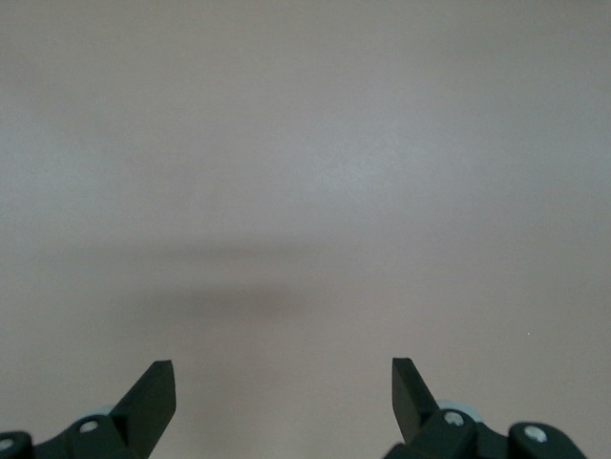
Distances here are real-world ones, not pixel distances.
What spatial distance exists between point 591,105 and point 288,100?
473 millimetres

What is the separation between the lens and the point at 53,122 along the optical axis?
58.8 centimetres

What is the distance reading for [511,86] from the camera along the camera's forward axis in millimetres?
570

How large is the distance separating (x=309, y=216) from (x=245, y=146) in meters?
0.150

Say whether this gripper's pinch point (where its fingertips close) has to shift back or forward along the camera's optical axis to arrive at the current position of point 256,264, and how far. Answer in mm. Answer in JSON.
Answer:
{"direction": "forward", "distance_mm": 443}

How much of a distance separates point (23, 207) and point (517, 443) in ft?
2.416

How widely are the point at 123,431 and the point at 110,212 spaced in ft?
1.850

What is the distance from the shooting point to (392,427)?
0.633 m

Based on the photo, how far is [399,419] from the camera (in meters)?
0.136

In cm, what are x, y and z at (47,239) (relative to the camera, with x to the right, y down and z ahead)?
(-43.3, 1.4, 60.8)

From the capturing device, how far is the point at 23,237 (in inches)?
23.95

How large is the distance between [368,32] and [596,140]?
15.64 inches

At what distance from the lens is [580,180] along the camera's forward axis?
584 mm

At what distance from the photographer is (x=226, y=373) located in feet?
2.057

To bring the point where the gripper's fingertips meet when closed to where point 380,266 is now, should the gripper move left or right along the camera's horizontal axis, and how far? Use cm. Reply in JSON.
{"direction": "right", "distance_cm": 12.9}

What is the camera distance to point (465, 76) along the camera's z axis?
0.570m

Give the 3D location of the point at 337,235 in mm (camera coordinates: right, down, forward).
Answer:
(48, 8, 600)

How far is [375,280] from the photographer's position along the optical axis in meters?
0.606

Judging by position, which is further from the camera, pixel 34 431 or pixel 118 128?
pixel 34 431

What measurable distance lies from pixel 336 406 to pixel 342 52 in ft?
1.906

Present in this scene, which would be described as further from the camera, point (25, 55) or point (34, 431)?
point (34, 431)

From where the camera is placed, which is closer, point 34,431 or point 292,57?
point 292,57

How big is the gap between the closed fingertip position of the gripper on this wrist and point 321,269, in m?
0.443

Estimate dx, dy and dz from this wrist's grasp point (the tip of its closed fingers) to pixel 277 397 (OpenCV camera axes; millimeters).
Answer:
(-42, 225, 467)

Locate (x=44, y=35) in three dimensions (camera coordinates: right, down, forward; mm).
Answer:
(-412, -305, 573)
